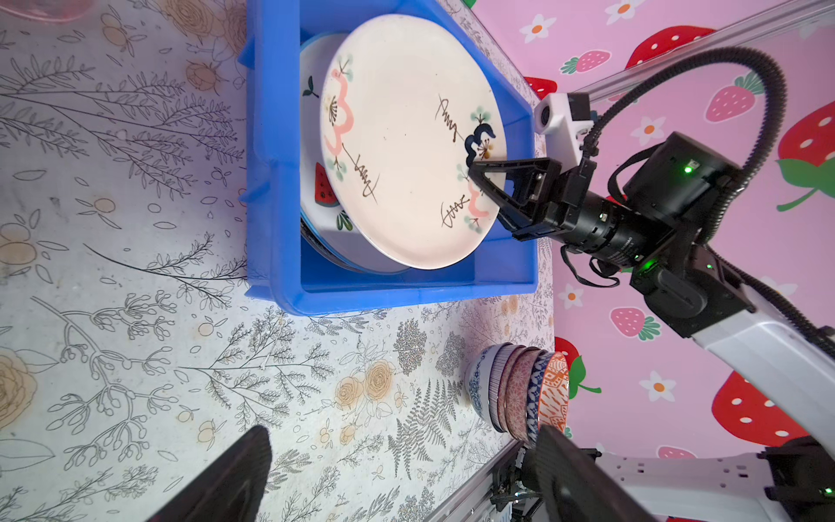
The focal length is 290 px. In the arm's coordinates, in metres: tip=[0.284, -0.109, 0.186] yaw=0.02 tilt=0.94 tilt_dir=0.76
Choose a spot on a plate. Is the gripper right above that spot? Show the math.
Plate: pixel (410, 116)
Spot straight below the gripper: (231, 367)
Offset right in the picture ≈ 0.112 m
Offset up in the picture ≈ 0.204 m
Picture right, in the arm's axes = (cos(yaw), sin(yaw)) = (cos(0.02), sin(0.02)) = (1.000, 0.020)
Picture up, in the arm's axes = (-sin(yaw), cos(yaw)) = (-0.020, 1.000)
Move = offset right · picture right + offset up · picture up = 0.112 · (1.000, 0.020) + 0.204 · (-0.020, 1.000) = (0.108, 0.206) m
New position = tip + move = (0.284, -0.109) + (0.108, 0.206) = (0.392, 0.097) m
Length of the move = √(0.108² + 0.206²) = 0.233 m
Lined up (within 0.02 m)? 0.233 ≥ 0.02, so no
